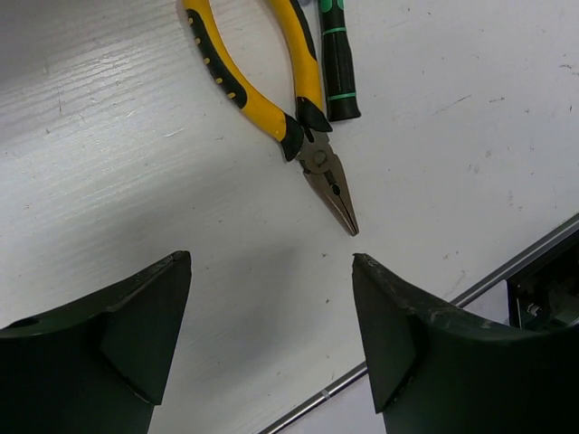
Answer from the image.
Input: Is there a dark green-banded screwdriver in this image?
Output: yes
